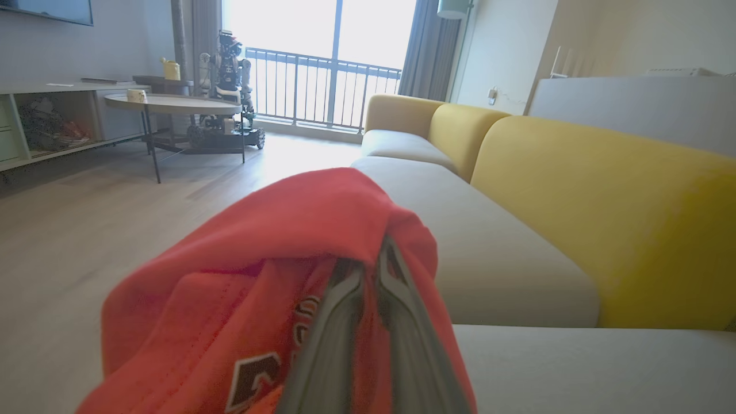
From the camera's viewpoint, the closer of the surface at (158,199) and the surface at (411,199) is the surface at (411,199).
The range from the camera to the surface at (90,46) is 184 centimetres.
From the viewpoint of this photo, the surface at (472,202) is 103 centimetres away.
Of the surface at (646,332) and the surface at (340,65), the shallower in depth is the surface at (646,332).
